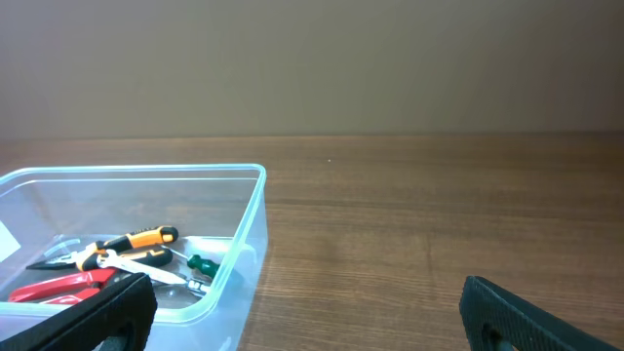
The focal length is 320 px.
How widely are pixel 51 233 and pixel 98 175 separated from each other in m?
0.123

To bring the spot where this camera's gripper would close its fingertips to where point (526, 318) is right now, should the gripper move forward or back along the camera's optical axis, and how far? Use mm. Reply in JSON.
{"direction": "back", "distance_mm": 27}

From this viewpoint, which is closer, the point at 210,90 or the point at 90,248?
the point at 90,248

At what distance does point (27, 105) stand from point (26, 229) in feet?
1.604

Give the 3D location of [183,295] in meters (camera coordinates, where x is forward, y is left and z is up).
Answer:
(0.310, 0.123, -0.120)

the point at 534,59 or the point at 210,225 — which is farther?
the point at 534,59

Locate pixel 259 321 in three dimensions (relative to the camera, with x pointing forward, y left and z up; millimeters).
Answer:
(283, 44, -132)

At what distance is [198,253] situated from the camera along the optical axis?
0.362 m

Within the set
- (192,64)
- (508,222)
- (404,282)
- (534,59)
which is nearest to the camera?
(404,282)

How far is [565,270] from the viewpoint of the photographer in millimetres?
306

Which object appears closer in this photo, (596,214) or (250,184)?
(250,184)

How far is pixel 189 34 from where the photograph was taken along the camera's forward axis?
0.566 m

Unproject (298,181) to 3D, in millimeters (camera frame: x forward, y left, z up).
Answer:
(482, 16, -11)

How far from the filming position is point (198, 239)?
1.255 ft

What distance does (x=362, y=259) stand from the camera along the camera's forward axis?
0.338 metres

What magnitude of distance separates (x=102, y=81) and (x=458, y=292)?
72.3 cm

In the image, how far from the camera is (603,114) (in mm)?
540

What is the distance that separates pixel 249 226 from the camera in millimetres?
252

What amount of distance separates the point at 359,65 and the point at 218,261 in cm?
40.1

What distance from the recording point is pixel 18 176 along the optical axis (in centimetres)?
36.6

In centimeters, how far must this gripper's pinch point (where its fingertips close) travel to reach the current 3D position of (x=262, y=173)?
22.6

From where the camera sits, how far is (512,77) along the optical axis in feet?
1.736

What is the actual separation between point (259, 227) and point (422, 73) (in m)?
0.412

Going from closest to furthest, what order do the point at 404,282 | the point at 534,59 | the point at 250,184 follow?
the point at 404,282
the point at 250,184
the point at 534,59

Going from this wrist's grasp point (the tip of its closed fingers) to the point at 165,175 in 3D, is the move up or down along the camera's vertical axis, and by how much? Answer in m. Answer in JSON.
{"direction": "up", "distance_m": 0.034}

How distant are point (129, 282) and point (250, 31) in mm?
546

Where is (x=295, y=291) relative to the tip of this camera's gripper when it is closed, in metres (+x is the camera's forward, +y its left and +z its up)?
(0.214, 0.013, -0.079)
